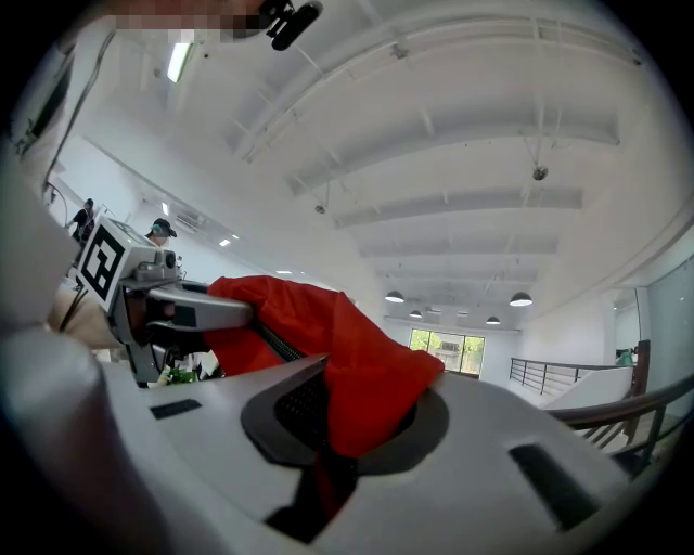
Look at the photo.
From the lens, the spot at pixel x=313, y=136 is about 2.0 meters away.
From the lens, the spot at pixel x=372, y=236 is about 4.6 meters away.
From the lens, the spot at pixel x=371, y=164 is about 2.2 meters away.
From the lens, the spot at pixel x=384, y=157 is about 2.1 meters away.
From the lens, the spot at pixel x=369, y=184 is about 2.9 meters away.
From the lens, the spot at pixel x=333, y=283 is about 4.9 meters away.
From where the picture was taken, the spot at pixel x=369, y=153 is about 2.2 meters away.
